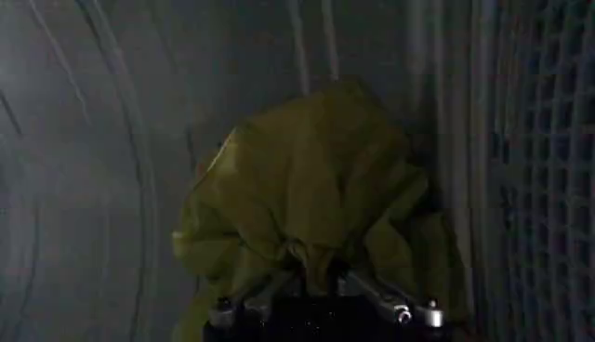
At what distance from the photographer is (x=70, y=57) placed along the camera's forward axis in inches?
8.76

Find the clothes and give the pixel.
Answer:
(307, 195)

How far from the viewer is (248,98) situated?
20.3 cm

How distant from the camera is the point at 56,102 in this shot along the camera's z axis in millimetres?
233

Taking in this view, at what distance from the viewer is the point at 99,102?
0.226m

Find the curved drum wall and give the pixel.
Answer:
(85,167)

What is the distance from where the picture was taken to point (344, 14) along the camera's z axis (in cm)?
18.6

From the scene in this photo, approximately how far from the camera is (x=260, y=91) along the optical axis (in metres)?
0.202
